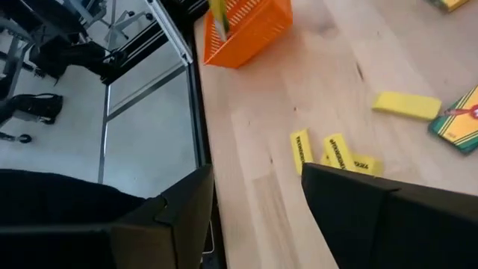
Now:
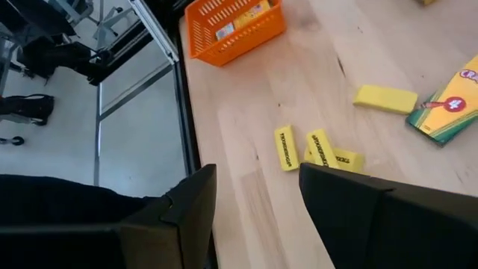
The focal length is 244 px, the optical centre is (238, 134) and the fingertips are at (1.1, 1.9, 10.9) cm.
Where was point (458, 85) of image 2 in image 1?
out of view
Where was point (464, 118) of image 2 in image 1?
out of view
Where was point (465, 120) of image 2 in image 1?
out of view
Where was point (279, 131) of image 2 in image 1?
[295, 135]
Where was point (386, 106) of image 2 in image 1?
[407, 112]
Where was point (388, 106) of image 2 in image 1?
[409, 112]
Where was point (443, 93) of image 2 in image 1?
[468, 101]
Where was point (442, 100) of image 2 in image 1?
[467, 107]
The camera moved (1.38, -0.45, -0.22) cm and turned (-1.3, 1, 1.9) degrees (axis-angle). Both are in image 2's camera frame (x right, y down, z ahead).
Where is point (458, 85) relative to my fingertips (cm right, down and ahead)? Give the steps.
Match in image 1: out of view, so can't triangulate
Depth by eye: about 21.9 cm
Right of the camera: about 20.1 cm
Down from the camera: about -4.4 cm
From the fingertips = (right, down, depth) - fingertips = (20.1, -4.4, 21.9) - (1.1, 1.9, 10.9) = (19.0, -6.3, 11.0) cm
Is that point where the fingertips would close? no
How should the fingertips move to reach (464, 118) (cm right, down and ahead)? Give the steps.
Match in image 1: out of view, so can't triangulate
Depth by eye: about 20.9 cm
Right of the camera: about 19.6 cm
Down from the camera: about -1.4 cm
From the fingertips = (right, down, depth) - fingertips = (19.6, -1.4, 20.9) - (1.1, 1.9, 10.9) = (18.5, -3.3, 10.0) cm
Is that point where the fingertips would close? no
